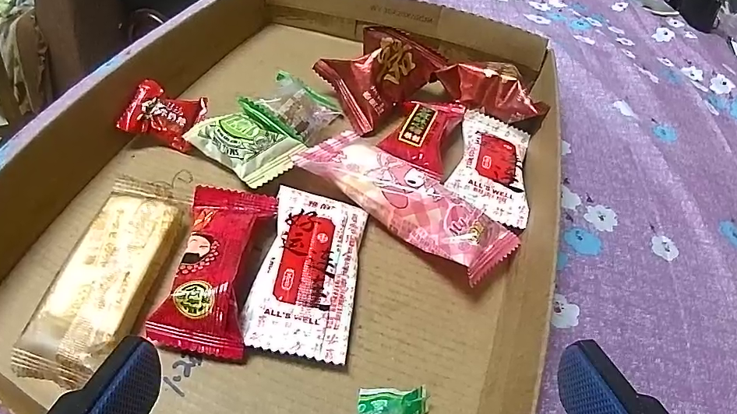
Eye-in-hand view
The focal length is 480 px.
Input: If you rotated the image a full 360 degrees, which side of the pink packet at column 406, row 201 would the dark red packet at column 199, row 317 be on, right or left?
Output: left
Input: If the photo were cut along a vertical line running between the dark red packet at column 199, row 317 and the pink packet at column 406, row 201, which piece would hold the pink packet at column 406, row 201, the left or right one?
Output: right
